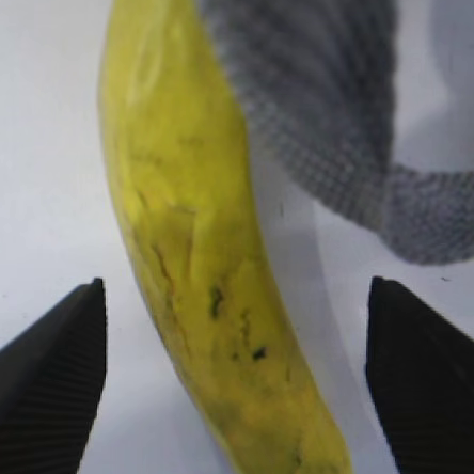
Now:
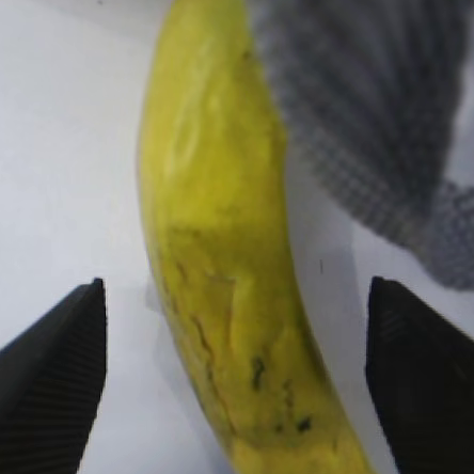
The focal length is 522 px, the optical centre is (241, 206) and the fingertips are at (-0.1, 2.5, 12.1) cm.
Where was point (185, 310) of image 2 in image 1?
[146, 239]
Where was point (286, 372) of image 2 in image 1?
[244, 302]
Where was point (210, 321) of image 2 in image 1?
[171, 250]
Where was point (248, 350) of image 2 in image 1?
[207, 280]
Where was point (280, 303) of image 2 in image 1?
[239, 236]
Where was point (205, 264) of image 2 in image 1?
[167, 194]
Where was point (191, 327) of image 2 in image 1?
[151, 255]
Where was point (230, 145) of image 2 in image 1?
[192, 76]
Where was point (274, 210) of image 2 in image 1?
[237, 147]
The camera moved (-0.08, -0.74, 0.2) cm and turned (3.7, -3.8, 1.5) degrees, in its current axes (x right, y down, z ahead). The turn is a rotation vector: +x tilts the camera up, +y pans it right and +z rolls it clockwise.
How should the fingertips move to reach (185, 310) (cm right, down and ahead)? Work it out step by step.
Same point in image 1: (146, 239)
Lens distortion: small
Corrected for the turn = (146, 239) rotated by (-3.7, 3.8, -1.5) degrees = (182, 275)
Disparity in y = 275 - 310 = -35 px
Pixels from centre = 275 - 206 = 69 px
Depth = (focal length × move down - pixels from centre × move ahead) / disparity = (522 × (-0.74) - 69 × 0.2) / (-35) = (-386.28 - 13.8) / (-35) = -400.08 / (-35) = 11.4 cm
Right of the camera = (x - centre x) × depth / focal length = (185 - 241) × 11.4 / 522 = -1.2 cm
Down from the camera = (y - centre y) × depth / focal length = (310 - 206) × 11.4 / 522 = 2.3 cm
Offset = (right, down, depth) - fingertips = (-1.2, 2.3, 11.4) - (-0.1, 2.5, 12.1) = (-1.1, -0.2, -0.7) cm
Is that point where the fingertips would close? yes
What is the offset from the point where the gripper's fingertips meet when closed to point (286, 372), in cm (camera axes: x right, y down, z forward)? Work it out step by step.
Same point in image 1: (244, 302)
Lens distortion: small
Corrected for the turn = (244, 302) rotated by (-3.7, 3.8, -1.5) degrees = (282, 337)
Disparity in y = 337 - 372 = -35 px
Pixels from centre = 337 - 206 = 131 px
Depth = (focal length × move down - pixels from centre × move ahead) / disparity = (522 × (-0.74) - 131 × 0.2) / (-35) = (-386.28 - 26.2) / (-35) = -412.48 / (-35) = 11.8 cm
Right of the camera = (x - centre x) × depth / focal length = (286 - 241) × 11.8 / 522 = 1.0 cm
Down from the camera = (y - centre y) × depth / focal length = (372 - 206) × 11.8 / 522 = 3.8 cm
Offset = (right, down, depth) - fingertips = (1.0, 3.8, 11.8) - (-0.1, 2.5, 12.1) = (1.1, 1.3, -0.3) cm
Is that point where the fingertips would close? yes
